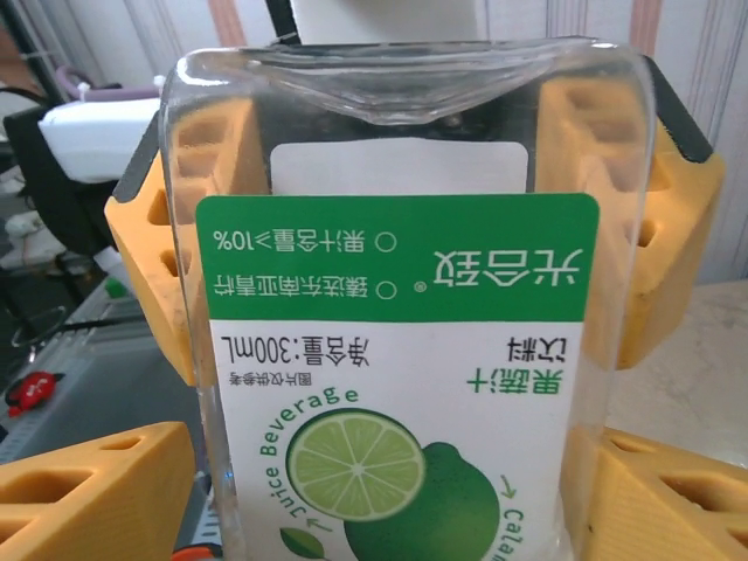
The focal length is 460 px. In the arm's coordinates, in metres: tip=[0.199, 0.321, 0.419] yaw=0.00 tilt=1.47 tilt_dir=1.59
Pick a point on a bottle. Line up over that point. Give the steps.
Bottle: pixel (397, 387)
Where the gripper would land: (374, 443)
Gap right in the picture ≈ 0.008 m
Gap up in the picture ≈ -0.013 m, after correcting for the viewing angle (in raw pixels, the point is above the landing spot)
Picture right, in the arm's axes = (cos(yaw), sin(yaw)) = (cos(0.00), sin(0.00)) = (1.000, 0.000)
Picture up, in the arm's axes = (-sin(yaw), cos(yaw)) = (0.000, 1.000)
Move = gap right × picture right + gap up × picture up = 0.008 × (1.000, 0.000) + (-0.013) × (0.000, 1.000) = (0.008, -0.013) m
Goal = tip + move = (0.199, 0.321) + (0.008, -0.013) = (0.207, 0.308) m
Distance to move = √(0.008² + (-0.013)²) = 0.015 m
Lined up to begin with (within 0.02 m)? 0.015 < 0.02, so yes
